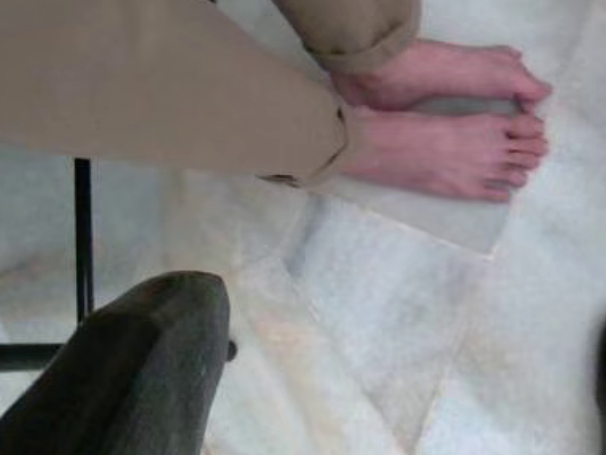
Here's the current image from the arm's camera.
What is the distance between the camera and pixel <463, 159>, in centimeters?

61.3 cm

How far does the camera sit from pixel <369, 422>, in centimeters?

63.0 cm

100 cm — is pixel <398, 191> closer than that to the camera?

Yes

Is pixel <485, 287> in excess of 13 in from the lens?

Yes

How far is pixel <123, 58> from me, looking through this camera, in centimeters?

29.7 cm

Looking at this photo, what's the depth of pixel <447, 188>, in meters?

0.629 m

